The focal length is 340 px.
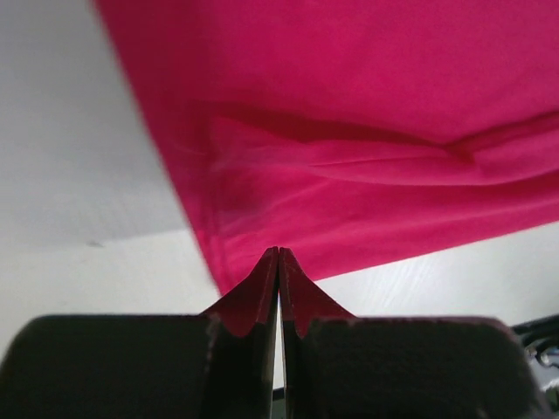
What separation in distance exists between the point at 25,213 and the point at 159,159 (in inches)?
2.36

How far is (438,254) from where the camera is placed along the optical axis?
0.231 metres

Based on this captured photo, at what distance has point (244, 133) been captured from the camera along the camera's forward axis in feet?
0.411

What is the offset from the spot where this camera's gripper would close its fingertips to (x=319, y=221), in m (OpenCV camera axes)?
(0.018, -0.016, 0.016)

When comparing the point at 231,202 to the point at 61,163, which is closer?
the point at 61,163

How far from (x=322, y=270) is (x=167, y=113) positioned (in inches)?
4.81

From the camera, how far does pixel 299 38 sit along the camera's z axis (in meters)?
0.109

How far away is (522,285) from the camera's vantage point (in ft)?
1.103

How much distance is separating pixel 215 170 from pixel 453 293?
0.854 feet

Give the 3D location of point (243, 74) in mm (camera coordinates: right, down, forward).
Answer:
(-15, -50, 115)

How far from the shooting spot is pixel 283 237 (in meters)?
0.167

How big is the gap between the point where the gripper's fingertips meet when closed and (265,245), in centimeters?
2.2

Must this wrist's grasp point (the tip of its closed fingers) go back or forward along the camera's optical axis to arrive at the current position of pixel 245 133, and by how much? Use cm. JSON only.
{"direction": "back", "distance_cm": 2.4}

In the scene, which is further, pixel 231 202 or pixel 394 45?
pixel 231 202

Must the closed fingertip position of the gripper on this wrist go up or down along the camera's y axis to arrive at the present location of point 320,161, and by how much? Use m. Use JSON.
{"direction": "up", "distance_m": 0.041}

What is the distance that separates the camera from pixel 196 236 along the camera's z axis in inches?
6.36

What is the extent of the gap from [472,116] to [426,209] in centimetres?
5.1

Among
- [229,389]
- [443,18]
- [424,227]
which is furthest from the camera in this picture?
[424,227]

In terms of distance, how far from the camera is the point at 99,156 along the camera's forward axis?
12.2 centimetres

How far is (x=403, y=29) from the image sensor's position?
113mm

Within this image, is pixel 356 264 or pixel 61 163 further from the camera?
pixel 356 264

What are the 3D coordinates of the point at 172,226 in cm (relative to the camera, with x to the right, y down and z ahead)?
(-5.3, 0.4, 15.7)

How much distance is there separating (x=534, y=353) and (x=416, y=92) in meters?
0.664

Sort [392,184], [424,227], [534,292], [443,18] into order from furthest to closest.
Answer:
[534,292] → [424,227] → [392,184] → [443,18]

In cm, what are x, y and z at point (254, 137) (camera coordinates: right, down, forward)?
(-1.2, -3.0, 12.6)

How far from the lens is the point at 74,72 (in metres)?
0.099

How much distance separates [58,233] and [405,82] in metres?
0.158
